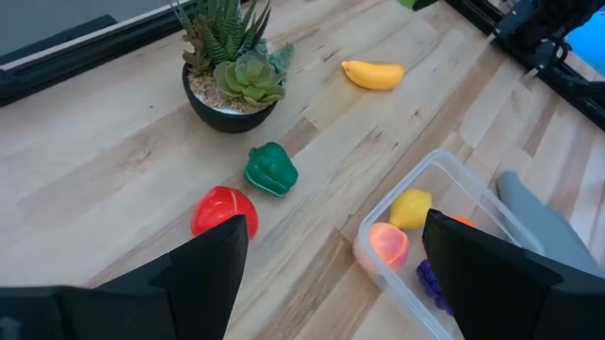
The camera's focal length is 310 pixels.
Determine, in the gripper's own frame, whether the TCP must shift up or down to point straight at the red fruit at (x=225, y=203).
down

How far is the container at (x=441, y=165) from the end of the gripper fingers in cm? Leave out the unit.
29.2

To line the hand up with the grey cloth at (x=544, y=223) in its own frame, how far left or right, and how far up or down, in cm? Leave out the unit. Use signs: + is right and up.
31.3, -14.8

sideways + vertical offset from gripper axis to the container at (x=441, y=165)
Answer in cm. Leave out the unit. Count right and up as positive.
15.0, -5.9

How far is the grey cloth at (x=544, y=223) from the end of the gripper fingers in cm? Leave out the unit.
43.8

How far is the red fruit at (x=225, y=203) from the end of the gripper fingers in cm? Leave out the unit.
18.0

